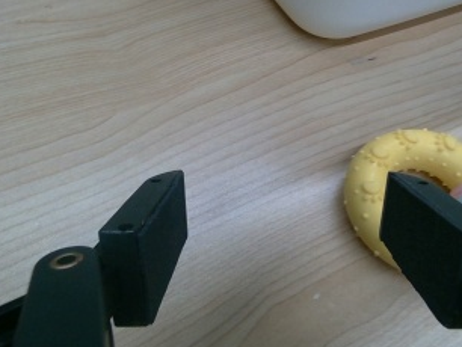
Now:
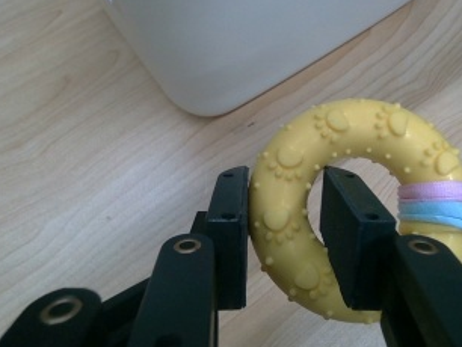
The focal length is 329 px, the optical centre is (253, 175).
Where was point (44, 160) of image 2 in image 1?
[127, 53]
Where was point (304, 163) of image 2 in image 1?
moved
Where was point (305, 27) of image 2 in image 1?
out of view
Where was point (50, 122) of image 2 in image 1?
[142, 21]
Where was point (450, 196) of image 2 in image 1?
moved
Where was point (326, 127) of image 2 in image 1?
moved
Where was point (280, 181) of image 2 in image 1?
moved
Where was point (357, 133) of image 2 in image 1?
moved
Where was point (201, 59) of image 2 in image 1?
out of view
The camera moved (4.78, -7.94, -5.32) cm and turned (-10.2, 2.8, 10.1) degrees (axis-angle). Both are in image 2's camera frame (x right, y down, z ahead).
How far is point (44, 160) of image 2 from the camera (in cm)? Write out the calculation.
Same point in image 1: (127, 53)
Lens distortion: small
With the camera's turn undone = (127, 53) rotated by (10.2, -2.8, -10.1) degrees = (70, 7)
Parallax in y = 7 - 160 = -153 px
Pixels from centre = 7 - 175 = -168 px
Depth = (focal length · move down - pixels from centre · move ahead) / parallax = (329 · (-7.94) - (-168) · (-5.32)) / (-153) = (-2612.26 - 893.76) / (-153) = -3506.02 / (-153) = 22.9 cm
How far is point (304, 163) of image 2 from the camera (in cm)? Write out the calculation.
Same point in image 1: it moved, so can't triangulate
Depth by eye ≈ 8.3 cm
